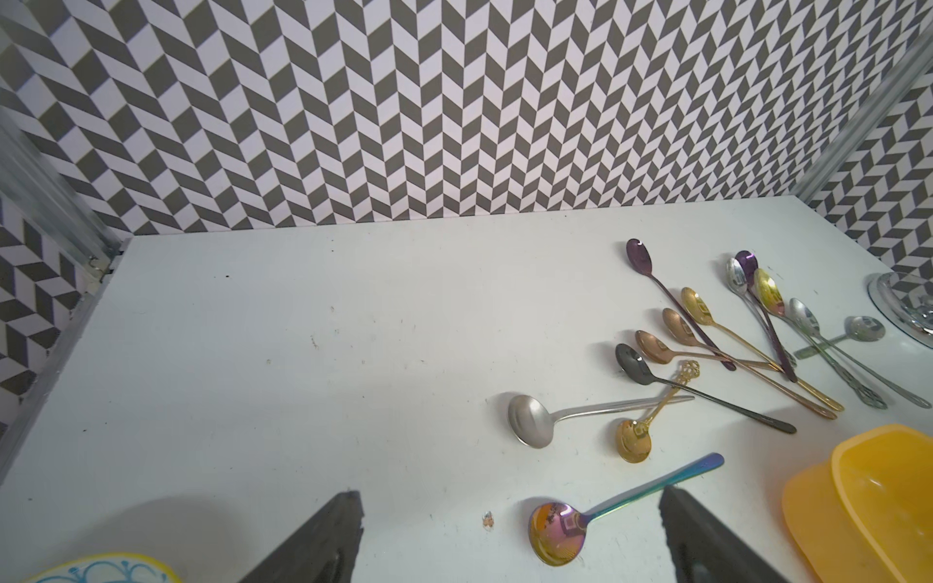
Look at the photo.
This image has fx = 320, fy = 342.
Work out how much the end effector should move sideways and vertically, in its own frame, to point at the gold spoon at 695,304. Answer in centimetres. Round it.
right: 27 centimetres and down: 10 centimetres
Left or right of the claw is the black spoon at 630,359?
right
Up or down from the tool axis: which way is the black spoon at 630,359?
down
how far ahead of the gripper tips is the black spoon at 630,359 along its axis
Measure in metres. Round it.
0.23 metres
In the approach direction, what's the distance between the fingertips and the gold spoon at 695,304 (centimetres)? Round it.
32 centimetres
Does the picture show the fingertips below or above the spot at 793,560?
above
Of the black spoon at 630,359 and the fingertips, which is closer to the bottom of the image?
the fingertips
